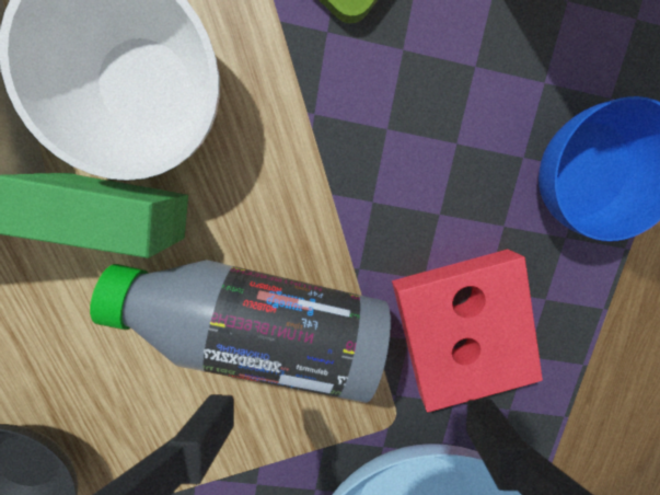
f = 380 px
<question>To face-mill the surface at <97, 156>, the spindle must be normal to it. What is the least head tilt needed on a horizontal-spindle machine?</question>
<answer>around 19°</answer>
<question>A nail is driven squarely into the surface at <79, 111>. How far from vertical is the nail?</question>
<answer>around 52°</answer>
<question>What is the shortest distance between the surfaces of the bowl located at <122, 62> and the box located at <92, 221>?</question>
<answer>around 6 mm</answer>
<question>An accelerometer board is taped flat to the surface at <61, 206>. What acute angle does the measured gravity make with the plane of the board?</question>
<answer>around 90°</answer>
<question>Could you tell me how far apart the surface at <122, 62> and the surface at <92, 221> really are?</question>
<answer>around 81 mm</answer>
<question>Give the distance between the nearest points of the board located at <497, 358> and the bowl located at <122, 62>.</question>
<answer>around 118 mm</answer>
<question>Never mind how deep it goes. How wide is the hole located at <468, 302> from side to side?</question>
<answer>around 19 mm</answer>
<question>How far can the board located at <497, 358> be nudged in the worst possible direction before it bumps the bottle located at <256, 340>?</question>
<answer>around 8 mm</answer>
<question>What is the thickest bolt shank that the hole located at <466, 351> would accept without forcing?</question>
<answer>around 17 mm</answer>
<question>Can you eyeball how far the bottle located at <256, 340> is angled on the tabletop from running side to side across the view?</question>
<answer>around 14°</answer>
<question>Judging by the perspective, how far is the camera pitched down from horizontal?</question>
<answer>around 78°</answer>
